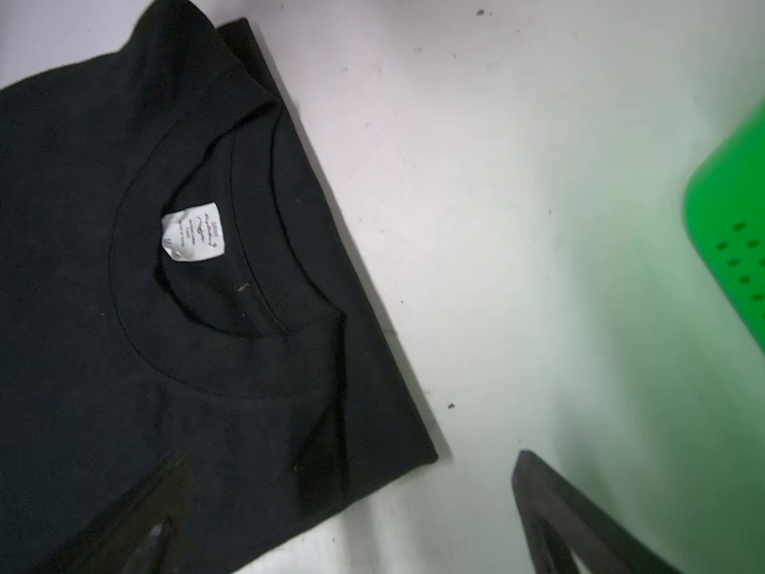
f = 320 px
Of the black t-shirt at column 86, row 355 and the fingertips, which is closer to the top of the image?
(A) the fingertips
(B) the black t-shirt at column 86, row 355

B

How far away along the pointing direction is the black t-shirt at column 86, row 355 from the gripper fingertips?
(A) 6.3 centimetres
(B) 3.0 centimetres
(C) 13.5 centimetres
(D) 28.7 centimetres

A

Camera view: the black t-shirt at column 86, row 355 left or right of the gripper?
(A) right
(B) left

B

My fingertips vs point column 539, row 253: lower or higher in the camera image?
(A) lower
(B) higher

A

